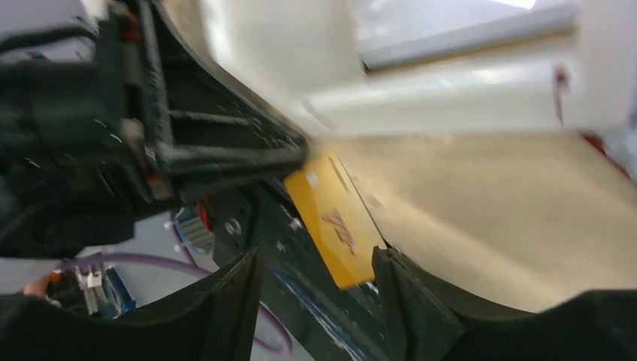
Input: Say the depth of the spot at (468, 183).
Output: Its depth is about 0.155 metres.
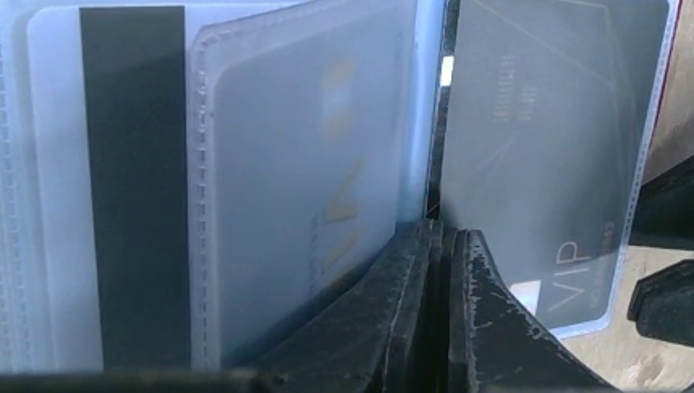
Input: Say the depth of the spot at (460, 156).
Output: Its depth is about 0.144 metres.
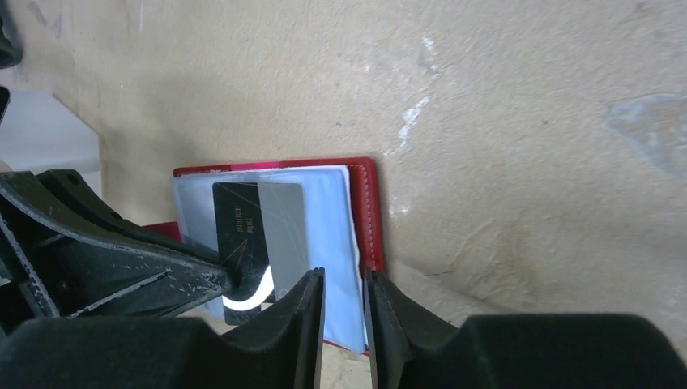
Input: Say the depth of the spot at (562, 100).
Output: Its depth is about 0.113 metres.
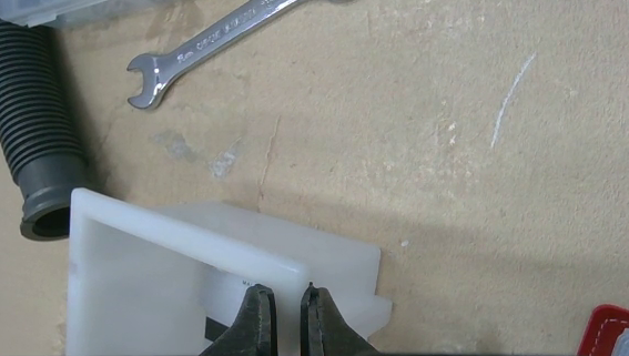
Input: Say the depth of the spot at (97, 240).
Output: Its depth is about 0.200 metres.
